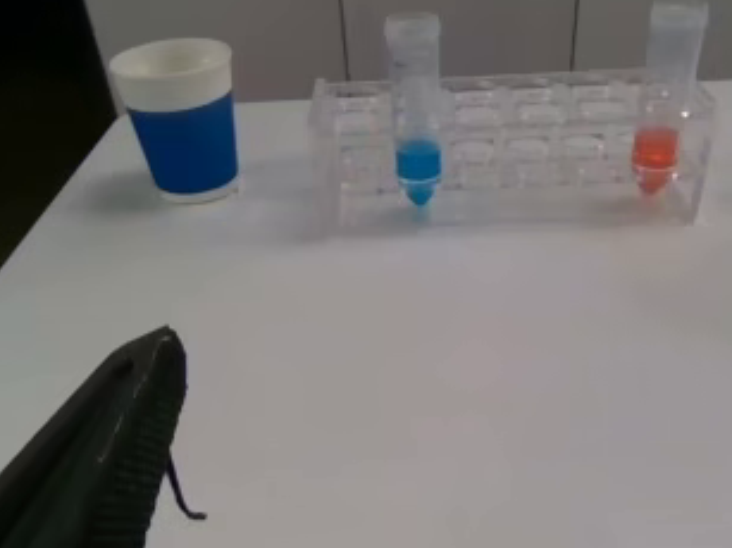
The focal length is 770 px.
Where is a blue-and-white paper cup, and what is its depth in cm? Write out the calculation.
Location: (170, 75)
Endpoints: (169, 42), (179, 201)
Apparent span = sqrt((179 - 169)^2 + (201 - 42)^2) = 159 px
Actual span: about 10.5 cm
Distance from the camera = focal length * actual span / apparent span = 770 * 10.5 / 159 = 50.8 cm
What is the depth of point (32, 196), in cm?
232.3
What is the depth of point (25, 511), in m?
0.08
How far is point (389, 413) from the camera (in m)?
0.36
